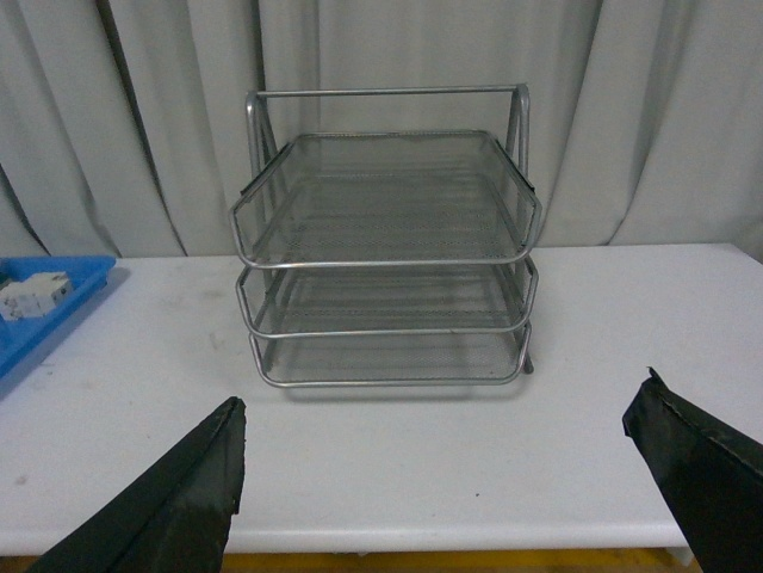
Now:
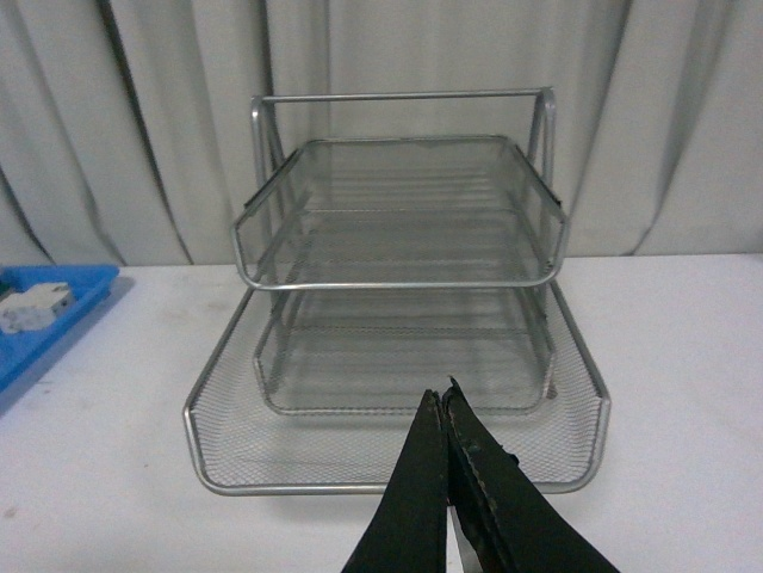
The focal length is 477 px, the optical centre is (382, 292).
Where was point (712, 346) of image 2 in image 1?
[678, 326]
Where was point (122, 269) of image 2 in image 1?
[118, 260]
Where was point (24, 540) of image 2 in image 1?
[36, 504]
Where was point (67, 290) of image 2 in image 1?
[65, 279]
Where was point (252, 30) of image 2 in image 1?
[245, 29]
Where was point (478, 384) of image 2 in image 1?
[460, 359]
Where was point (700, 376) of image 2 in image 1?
[666, 353]
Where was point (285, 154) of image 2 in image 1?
[277, 147]
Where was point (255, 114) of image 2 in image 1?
[249, 108]
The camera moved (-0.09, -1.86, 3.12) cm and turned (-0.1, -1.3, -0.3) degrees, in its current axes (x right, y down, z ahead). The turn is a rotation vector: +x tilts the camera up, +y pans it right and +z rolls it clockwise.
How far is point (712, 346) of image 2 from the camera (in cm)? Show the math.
Match in image 1: (678, 326)
Lens distortion: small
Corrected for the turn = (678, 326) rotated by (0.1, 1.3, 0.3) degrees = (693, 327)
Parallax in x = 693 − 712 = -19 px
Pixels from centre = 693 − 382 = 311 px
Depth = (focal length × move right − pixels from centre × move ahead) ÷ parallax = (477 × (-0.09) − 311 × 3.12) ÷ (-19) = (-42.93 − 970.32) ÷ (-19) = -1013.25 ÷ (-19) = 53.3 cm
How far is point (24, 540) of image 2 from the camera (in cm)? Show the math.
Match in image 1: (36, 504)
Lens distortion: small
Corrected for the turn = (36, 504) rotated by (0.1, 1.3, 0.3) degrees = (51, 498)
Parallax in y = 498 − 540 = -42 px
Pixels from centre = 498 − 292 = 206 px
Depth = (focal length × move down − pixels from centre × move ahead) ÷ parallax = (477 × (-1.86) − 206 × 3.12) ÷ (-42) = (-887.22 − 642.72) ÷ (-42) = -1529.94 ÷ (-42) = 36.4 cm
